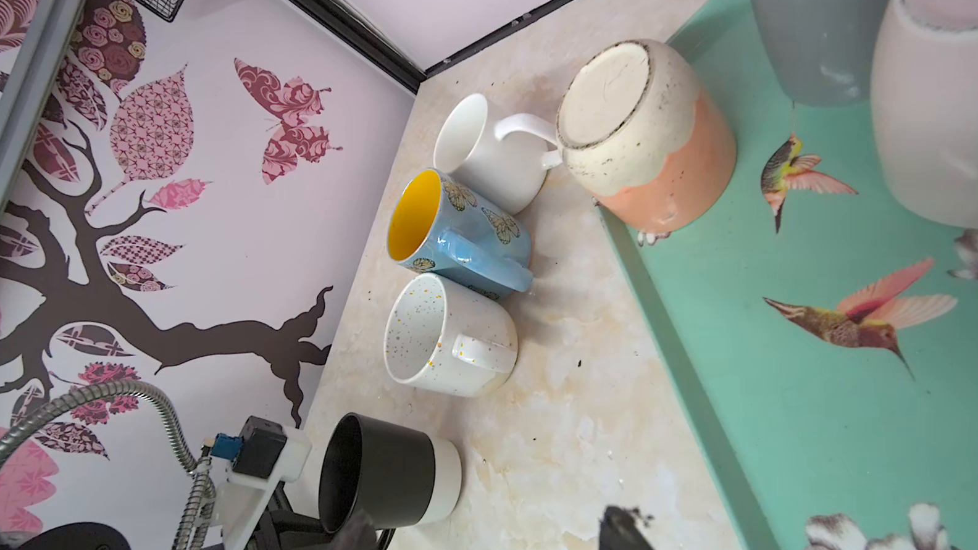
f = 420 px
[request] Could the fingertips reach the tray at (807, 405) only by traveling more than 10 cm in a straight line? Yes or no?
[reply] yes
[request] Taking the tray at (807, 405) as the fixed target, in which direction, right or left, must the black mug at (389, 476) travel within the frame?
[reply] right
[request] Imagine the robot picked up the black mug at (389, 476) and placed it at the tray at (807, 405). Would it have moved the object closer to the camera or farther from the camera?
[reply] closer
